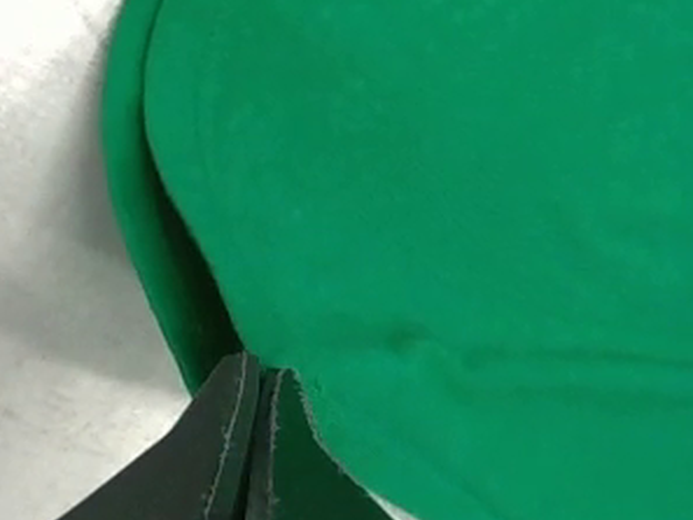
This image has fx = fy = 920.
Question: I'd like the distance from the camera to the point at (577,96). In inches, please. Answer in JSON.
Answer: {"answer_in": 11.1}

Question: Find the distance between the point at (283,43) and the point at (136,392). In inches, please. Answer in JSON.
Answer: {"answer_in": 3.6}

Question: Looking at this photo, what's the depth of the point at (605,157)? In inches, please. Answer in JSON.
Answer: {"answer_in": 11.6}

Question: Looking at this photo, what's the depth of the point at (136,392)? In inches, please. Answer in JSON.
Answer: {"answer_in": 8.7}

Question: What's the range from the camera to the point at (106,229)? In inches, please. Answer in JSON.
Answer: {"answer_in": 8.1}

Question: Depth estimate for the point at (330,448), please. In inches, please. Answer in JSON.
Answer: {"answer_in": 10.1}

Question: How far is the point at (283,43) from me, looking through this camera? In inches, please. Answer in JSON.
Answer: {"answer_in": 8.6}

